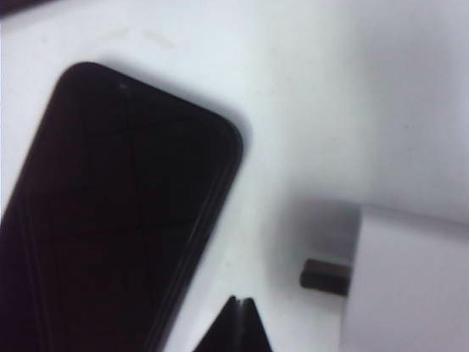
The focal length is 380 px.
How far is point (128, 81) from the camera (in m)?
0.16
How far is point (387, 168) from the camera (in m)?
0.15
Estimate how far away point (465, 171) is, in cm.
14.0
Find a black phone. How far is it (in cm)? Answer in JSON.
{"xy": [119, 216], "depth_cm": 15.3}
